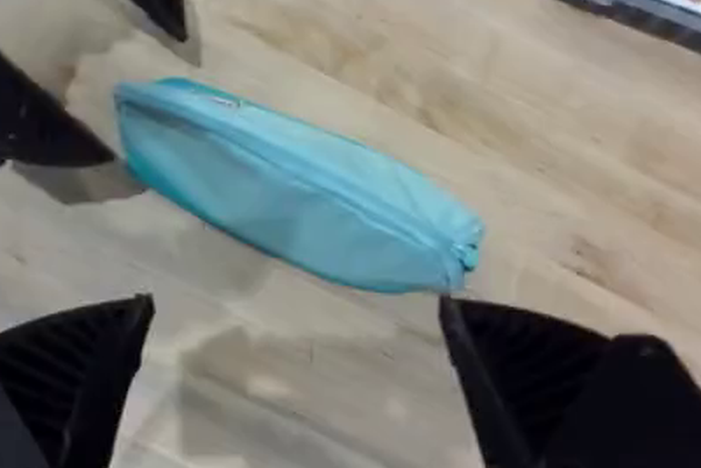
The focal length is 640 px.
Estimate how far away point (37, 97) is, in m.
0.312
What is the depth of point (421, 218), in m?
0.374
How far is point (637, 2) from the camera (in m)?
0.453
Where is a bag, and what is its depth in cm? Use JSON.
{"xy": [288, 184], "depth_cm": 36.0}
